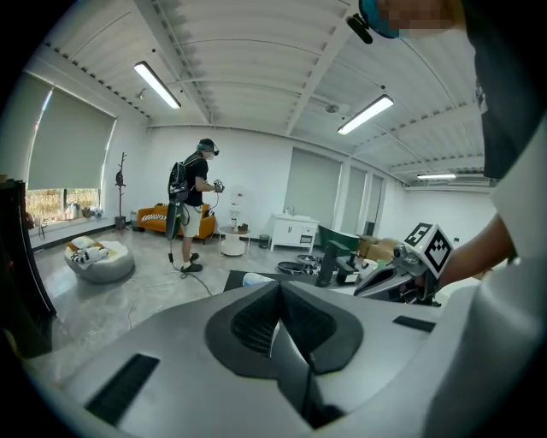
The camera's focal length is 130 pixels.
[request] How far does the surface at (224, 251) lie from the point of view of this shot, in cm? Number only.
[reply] 216.0
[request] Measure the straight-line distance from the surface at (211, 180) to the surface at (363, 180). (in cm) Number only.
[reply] 437.1
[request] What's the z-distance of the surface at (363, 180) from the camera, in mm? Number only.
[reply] 3571
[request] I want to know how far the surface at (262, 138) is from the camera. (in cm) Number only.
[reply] 287.4
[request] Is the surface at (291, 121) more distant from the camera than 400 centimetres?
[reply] No.
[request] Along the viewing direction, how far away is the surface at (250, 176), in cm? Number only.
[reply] 296.1
